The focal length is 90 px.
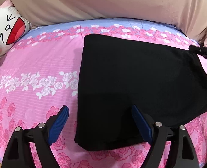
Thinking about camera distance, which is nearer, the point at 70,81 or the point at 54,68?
the point at 70,81

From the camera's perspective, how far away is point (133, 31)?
1.077ft

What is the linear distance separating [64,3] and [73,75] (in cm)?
39.6

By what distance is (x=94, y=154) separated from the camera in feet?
0.353

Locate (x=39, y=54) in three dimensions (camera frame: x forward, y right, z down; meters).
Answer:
(0.247, -0.213, -0.098)

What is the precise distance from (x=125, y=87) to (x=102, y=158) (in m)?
0.115

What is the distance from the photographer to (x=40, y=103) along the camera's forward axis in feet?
0.497

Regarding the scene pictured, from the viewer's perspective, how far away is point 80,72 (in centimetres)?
15.7

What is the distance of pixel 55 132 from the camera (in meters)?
0.073

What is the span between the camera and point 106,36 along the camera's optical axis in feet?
0.682

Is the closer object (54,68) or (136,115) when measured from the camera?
(136,115)

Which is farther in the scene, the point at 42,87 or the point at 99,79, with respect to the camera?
the point at 42,87

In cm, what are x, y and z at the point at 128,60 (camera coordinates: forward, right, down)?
(16.7, 4.8, -4.5)

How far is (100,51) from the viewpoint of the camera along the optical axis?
0.589ft

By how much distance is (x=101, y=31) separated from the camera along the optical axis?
31.9 cm

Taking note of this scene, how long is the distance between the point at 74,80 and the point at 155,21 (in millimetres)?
522

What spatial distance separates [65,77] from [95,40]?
0.356 feet
